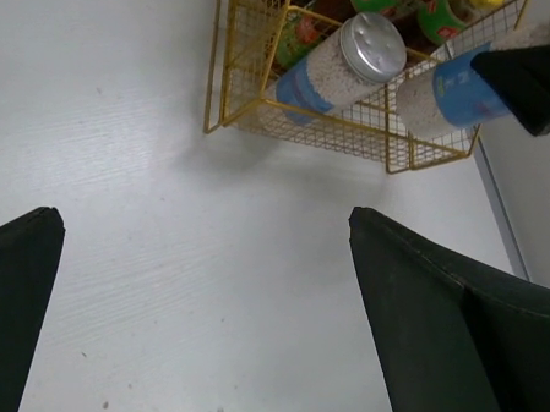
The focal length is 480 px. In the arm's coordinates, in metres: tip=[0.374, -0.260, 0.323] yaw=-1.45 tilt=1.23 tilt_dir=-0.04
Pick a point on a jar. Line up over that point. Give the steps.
Jar: pixel (363, 54)
Where the gripper would land: (69, 278)
Gap right in the picture ~ 0.174 m
Gap up in the picture ~ 0.158 m
Picture right, in the arm's axes = (cos(yaw), sin(yaw)) = (cos(-1.45), sin(-1.45)) = (0.121, -0.993)
Picture up, in the arm's axes = (-sin(yaw), cos(yaw)) = (0.993, 0.121)
Move = gap right * picture right + gap up * picture up = 0.174 * (0.121, -0.993) + 0.158 * (0.993, 0.121) = (0.178, -0.154) m
Target = tip + move = (0.374, -0.260) + (0.178, -0.154) = (0.552, -0.414) m
Length of the move = sqrt(0.178**2 + (-0.154)**2) = 0.235 m
Lined up to begin with (within 0.02 m)? 0.235 >= 0.02, so no
